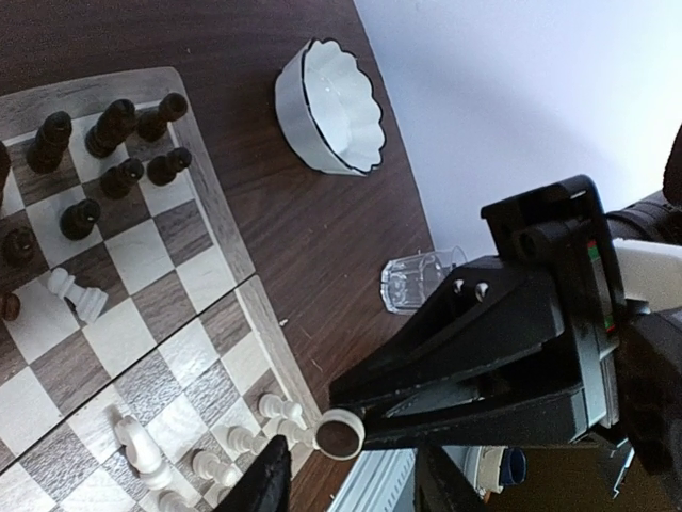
For the surface at (330, 229) versus the surface at (217, 414), the deeper object is the surface at (330, 229).
The depth at the surface at (526, 93) is 46.5 centimetres.
Seen from the camera, the surface at (257, 284) lies at a depth of 22.6 centimetres.
